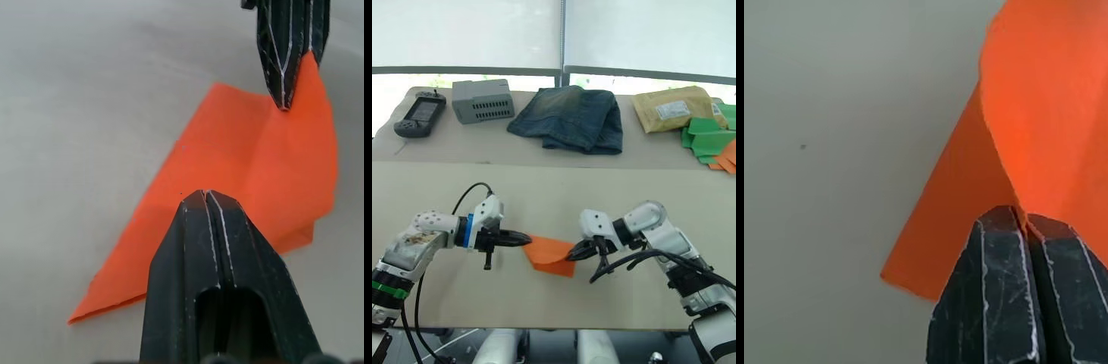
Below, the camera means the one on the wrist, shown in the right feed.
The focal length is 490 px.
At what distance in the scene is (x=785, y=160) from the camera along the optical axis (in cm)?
15.6

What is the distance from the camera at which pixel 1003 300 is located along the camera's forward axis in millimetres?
64

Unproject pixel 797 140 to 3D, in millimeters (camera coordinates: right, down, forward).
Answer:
(-40, -13, 158)

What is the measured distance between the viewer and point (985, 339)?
6.0cm

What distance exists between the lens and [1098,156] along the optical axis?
4.87 inches

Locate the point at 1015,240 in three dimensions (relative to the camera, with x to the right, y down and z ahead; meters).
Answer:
(0.014, 0.009, 0.076)

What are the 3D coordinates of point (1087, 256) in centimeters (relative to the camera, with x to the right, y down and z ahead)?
(2.5, 1.1, 7.2)

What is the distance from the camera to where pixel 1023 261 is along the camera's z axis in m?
0.07

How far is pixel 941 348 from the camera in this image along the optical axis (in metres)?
0.06

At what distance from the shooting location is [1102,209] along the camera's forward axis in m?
0.11

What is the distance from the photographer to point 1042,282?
0.07 m

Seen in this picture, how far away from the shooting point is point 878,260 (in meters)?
0.13
